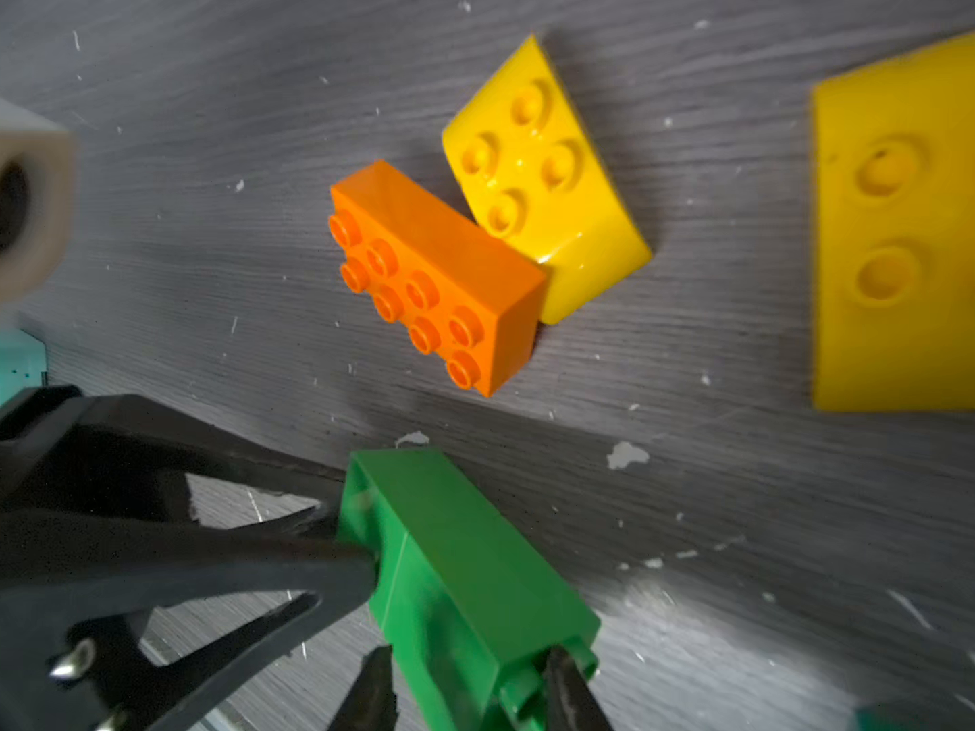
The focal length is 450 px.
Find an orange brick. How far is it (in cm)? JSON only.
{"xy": [446, 282], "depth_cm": 10.9}
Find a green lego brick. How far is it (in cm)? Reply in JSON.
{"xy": [473, 605], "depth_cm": 9.6}
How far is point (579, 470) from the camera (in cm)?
13.2
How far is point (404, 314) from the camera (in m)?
0.136
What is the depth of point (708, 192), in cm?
10.6
